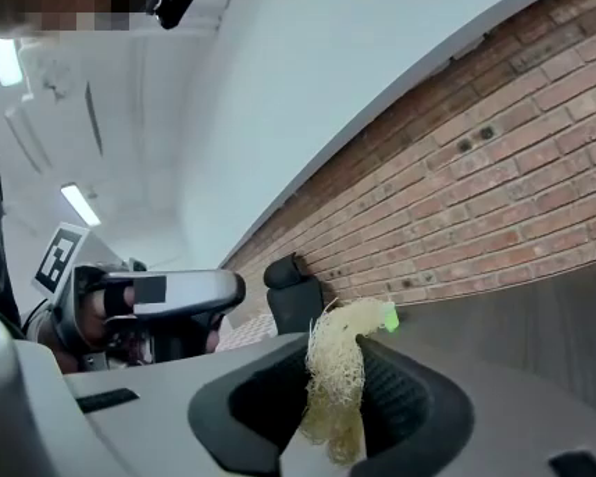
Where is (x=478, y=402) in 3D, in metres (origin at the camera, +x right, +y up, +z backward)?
(0.310, -0.305, -0.238)

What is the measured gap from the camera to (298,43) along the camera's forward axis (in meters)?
0.682

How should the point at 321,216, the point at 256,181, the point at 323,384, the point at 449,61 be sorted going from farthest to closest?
the point at 256,181 > the point at 321,216 > the point at 449,61 > the point at 323,384

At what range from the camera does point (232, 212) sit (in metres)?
1.682

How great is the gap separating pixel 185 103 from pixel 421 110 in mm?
2667

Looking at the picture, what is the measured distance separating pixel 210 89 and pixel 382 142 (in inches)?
62.87

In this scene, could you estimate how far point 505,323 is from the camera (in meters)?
0.360

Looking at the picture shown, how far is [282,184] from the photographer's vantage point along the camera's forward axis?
3.366ft

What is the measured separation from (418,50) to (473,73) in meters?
0.189

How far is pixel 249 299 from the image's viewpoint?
2512 mm

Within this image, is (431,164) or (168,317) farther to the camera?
(431,164)

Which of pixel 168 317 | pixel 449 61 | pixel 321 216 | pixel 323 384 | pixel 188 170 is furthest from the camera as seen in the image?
pixel 188 170

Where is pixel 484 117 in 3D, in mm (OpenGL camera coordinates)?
(517, 347, -403)

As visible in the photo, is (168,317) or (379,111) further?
(379,111)

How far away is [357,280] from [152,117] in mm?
3093

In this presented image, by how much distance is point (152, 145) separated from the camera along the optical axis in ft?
8.969

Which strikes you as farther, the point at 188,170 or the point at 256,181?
the point at 188,170

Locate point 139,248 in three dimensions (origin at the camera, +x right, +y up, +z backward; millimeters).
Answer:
(-3196, -211, -3831)

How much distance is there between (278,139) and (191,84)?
6.055ft

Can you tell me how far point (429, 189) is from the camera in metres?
0.604

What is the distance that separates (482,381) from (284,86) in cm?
118.8

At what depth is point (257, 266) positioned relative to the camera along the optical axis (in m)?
1.970

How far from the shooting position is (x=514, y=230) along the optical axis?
422 mm
